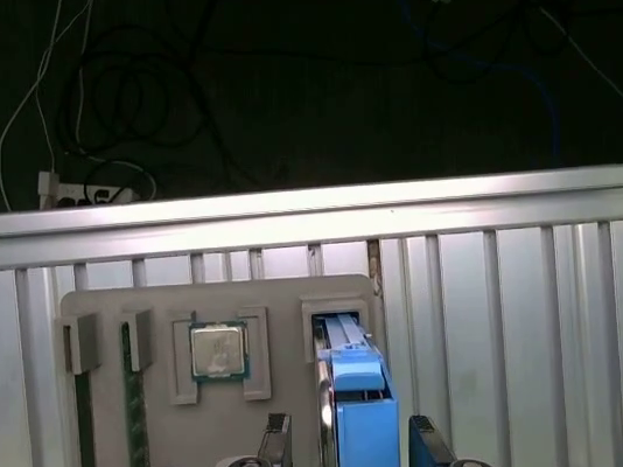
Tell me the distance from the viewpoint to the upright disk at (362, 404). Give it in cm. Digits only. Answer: 15.2
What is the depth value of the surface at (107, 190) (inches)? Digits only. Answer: 45.0
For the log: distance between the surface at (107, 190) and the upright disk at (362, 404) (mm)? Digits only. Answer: 1129
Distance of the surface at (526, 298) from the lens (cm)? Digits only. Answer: 31.2
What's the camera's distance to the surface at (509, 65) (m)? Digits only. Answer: 1.162
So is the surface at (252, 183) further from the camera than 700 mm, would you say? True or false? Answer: true
